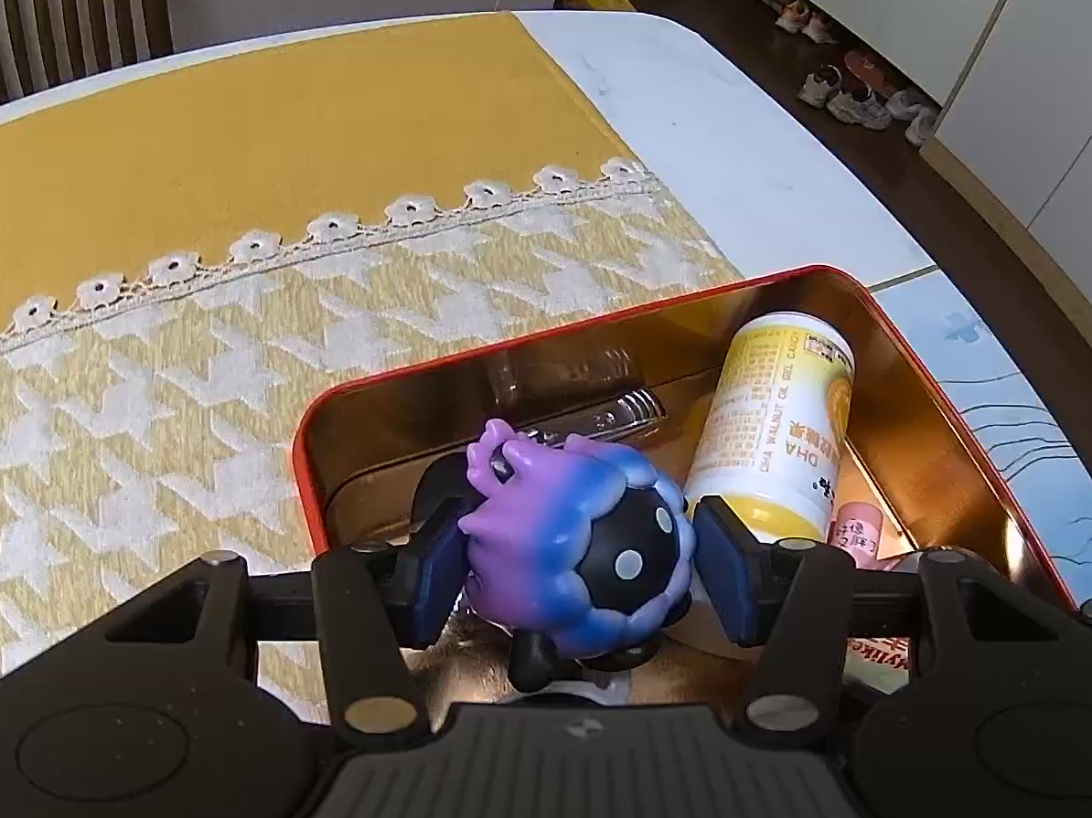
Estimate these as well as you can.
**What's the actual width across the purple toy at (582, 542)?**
4.7 cm

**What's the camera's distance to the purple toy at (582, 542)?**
12.2 cm

